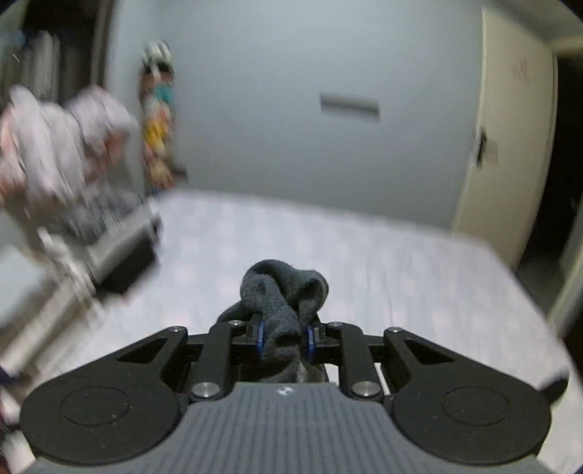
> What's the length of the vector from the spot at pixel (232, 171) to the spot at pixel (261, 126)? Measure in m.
0.44 m
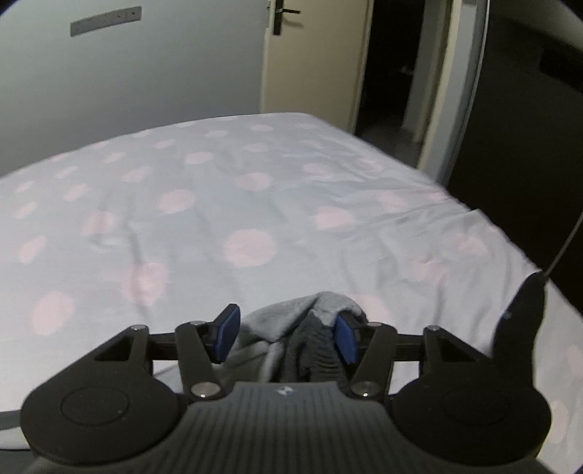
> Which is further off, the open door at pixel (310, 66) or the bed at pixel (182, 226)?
the open door
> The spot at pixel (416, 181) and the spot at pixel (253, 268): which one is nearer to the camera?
the spot at pixel (253, 268)
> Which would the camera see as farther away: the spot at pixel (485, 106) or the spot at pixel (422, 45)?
the spot at pixel (422, 45)
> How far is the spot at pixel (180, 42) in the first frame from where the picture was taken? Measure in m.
1.72 m
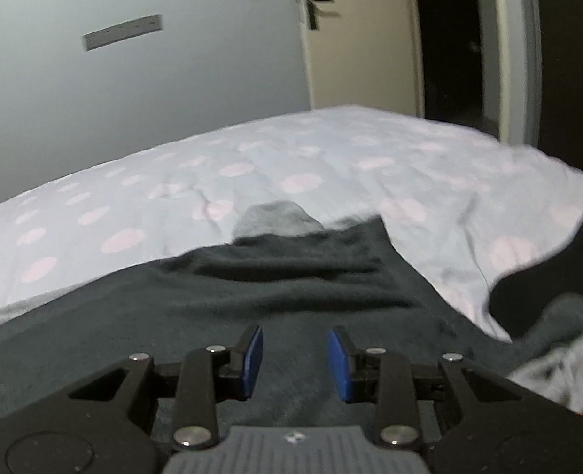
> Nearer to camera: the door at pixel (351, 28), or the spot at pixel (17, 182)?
the spot at pixel (17, 182)
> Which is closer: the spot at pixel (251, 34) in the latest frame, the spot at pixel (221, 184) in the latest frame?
the spot at pixel (221, 184) in the latest frame
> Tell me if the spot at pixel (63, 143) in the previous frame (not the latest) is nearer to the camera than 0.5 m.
no
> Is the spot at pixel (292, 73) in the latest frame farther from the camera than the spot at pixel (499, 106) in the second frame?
yes
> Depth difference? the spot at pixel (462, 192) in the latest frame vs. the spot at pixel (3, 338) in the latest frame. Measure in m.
0.20 m
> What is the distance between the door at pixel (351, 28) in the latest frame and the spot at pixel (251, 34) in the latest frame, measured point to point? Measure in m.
0.62 m
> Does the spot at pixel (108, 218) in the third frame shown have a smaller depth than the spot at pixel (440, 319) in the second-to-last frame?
no
